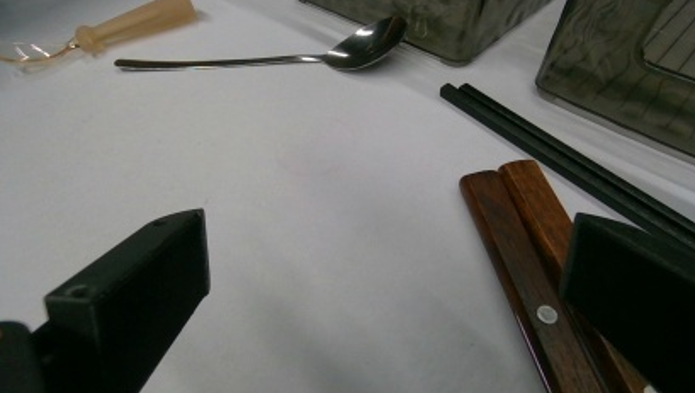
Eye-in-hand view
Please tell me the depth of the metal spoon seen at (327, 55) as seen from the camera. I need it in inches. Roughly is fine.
Approximately 8 in.
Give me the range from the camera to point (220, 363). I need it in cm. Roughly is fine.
The depth is 12 cm.
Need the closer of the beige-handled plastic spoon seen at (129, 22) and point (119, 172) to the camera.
Pretty sure it's point (119, 172).
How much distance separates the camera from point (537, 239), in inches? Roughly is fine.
5 in, roughly.
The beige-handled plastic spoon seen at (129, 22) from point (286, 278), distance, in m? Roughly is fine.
The distance is about 0.22 m.
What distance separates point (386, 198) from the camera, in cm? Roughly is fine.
Somewhere near 15 cm.
